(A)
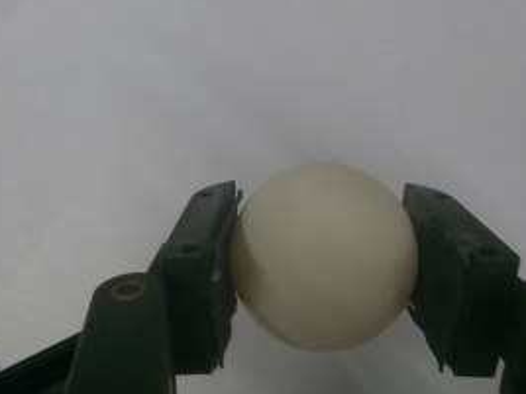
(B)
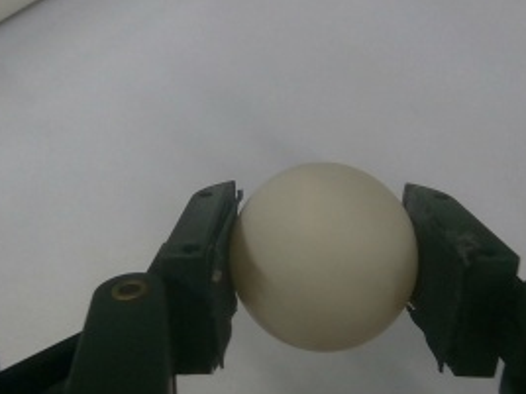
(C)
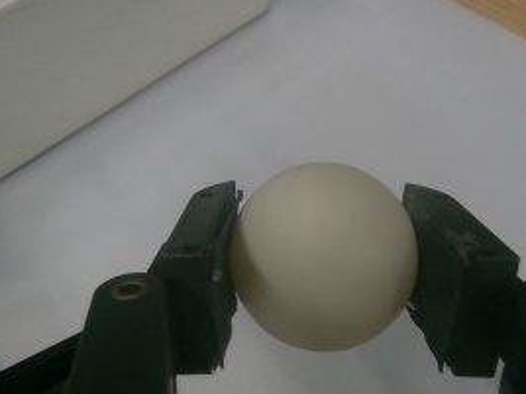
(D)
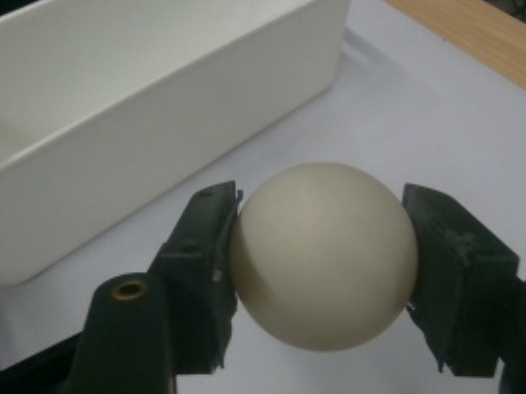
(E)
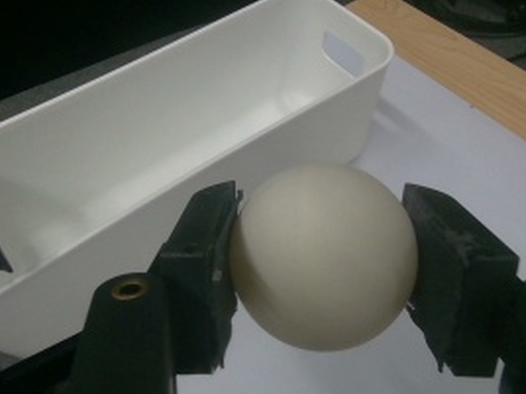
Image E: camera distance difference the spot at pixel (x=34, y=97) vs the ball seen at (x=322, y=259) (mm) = 1219
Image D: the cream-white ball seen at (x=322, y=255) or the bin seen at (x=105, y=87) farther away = bin
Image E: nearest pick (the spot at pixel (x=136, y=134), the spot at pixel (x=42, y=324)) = spot at pixel (x=42, y=324)
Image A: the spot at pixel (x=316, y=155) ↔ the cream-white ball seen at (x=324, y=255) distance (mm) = 103
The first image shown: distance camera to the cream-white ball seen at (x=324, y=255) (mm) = 78
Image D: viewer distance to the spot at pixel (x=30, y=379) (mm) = 65
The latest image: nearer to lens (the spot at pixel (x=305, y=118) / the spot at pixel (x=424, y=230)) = spot at pixel (x=424, y=230)
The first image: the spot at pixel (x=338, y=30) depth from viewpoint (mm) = 203
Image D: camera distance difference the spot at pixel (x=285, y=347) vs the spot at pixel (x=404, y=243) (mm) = 141
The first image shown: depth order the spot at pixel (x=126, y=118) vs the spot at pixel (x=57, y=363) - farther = spot at pixel (x=126, y=118)
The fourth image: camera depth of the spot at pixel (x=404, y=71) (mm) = 329
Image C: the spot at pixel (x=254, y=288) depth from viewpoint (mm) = 86
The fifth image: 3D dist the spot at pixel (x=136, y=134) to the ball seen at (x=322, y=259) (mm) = 239
